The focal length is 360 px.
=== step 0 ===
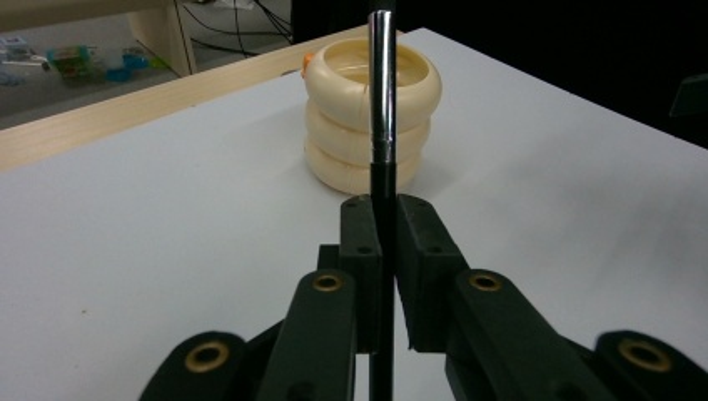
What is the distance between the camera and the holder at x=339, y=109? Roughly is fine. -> around 247 millimeters
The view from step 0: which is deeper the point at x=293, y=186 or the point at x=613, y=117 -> the point at x=613, y=117
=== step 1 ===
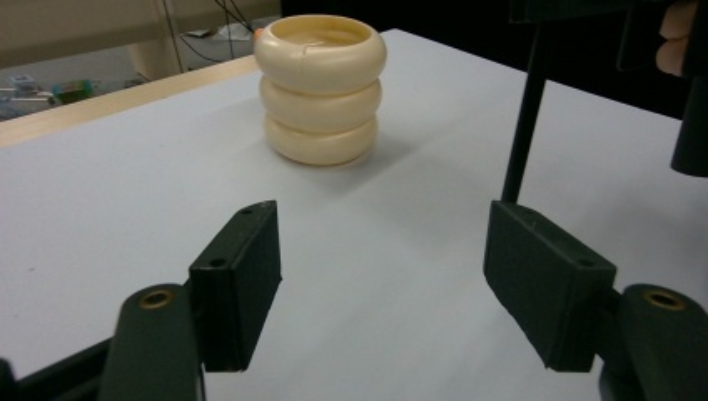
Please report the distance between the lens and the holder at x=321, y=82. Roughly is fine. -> around 256 millimeters
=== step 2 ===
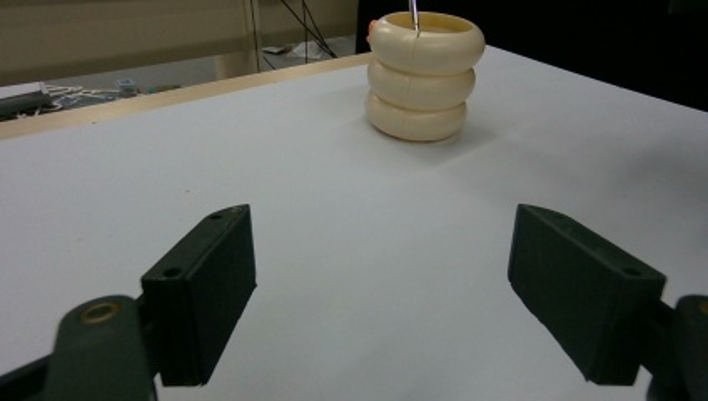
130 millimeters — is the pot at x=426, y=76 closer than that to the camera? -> no
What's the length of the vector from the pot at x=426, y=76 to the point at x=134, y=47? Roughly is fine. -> around 1384 millimeters
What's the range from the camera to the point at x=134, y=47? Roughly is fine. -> around 1300 millimeters
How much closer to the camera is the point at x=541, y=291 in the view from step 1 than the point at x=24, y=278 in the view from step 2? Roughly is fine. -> 128 millimeters
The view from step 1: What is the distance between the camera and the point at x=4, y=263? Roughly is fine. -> around 223 millimeters
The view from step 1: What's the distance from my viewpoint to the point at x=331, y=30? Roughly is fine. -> around 311 millimeters
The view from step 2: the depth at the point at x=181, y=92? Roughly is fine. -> around 452 millimeters
